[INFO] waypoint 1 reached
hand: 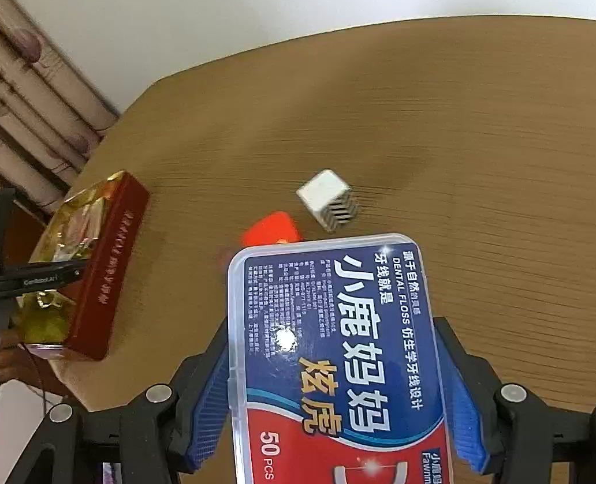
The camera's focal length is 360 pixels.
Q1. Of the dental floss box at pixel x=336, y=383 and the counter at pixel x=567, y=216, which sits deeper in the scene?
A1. the counter

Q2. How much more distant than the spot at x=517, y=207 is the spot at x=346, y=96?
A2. 0.142 m

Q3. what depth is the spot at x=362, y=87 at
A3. 0.338 m

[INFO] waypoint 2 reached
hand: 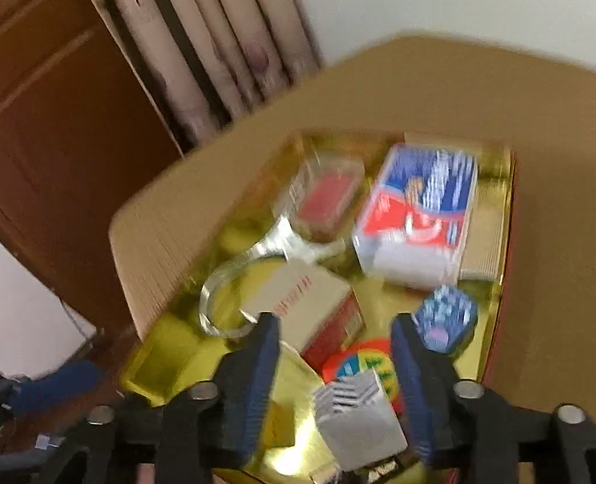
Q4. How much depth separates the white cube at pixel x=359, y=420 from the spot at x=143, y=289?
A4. 0.198 m

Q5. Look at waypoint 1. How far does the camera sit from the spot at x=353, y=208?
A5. 0.257 m

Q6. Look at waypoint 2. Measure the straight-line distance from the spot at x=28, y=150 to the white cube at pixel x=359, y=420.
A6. 0.909 m

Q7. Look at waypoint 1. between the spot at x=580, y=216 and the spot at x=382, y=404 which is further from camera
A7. the spot at x=580, y=216

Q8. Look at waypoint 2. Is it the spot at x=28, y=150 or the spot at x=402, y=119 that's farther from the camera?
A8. the spot at x=28, y=150

